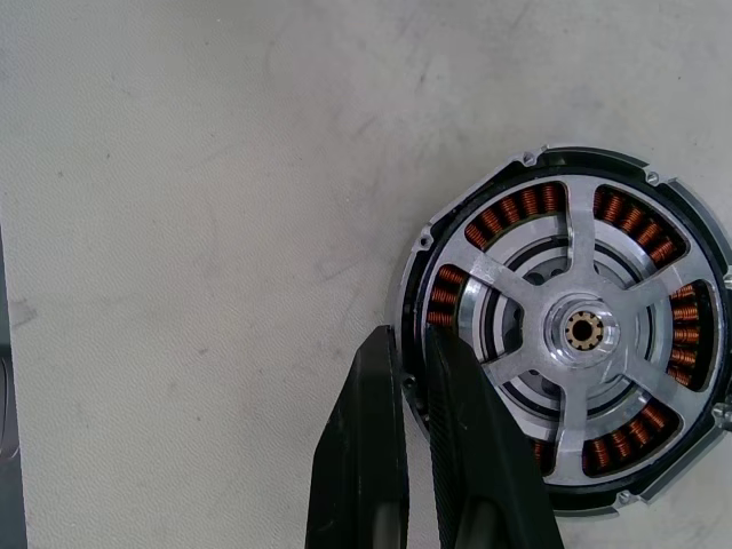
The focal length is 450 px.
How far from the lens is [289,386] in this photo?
127mm

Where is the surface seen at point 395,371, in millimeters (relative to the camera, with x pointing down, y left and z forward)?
(18, -6, 81)

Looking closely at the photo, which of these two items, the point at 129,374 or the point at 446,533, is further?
the point at 129,374

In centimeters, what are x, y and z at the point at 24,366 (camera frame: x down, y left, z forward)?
(2.6, 9.3, 12.3)

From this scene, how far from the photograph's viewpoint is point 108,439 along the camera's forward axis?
0.122 metres

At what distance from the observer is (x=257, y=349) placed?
12.8cm

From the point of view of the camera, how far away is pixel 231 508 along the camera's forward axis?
0.122m

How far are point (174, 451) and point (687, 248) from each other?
5.38 inches

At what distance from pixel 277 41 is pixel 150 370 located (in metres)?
0.105

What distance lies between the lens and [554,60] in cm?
14.5

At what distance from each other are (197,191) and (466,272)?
0.081m

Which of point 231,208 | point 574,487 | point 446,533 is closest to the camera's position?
point 446,533

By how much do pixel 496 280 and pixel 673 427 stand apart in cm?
5.2

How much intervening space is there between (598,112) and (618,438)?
10.2 cm

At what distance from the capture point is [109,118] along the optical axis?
0.436ft

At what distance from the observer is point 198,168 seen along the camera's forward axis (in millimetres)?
132

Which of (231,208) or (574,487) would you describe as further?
(231,208)

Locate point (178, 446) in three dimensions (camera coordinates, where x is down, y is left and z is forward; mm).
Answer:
(48, 50, 123)

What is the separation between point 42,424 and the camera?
0.122 metres

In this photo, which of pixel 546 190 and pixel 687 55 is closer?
pixel 546 190

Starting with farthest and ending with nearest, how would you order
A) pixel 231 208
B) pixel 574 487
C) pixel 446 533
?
pixel 231 208
pixel 574 487
pixel 446 533

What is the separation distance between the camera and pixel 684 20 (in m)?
0.150

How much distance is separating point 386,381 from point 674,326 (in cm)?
7.6
